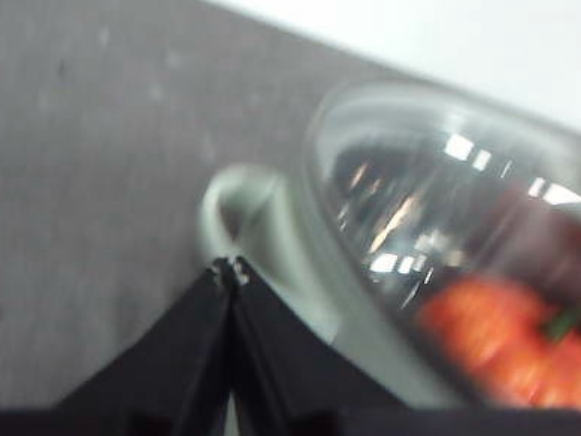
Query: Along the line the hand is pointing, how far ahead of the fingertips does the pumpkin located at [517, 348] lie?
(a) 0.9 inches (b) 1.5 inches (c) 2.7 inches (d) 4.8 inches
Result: (d) 4.8 inches
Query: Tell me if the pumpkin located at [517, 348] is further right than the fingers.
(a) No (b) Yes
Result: (b) Yes
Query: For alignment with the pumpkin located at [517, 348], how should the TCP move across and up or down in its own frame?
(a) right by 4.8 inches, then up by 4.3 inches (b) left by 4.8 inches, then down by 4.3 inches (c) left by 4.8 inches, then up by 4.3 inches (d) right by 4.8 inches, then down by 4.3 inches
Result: (d) right by 4.8 inches, then down by 4.3 inches
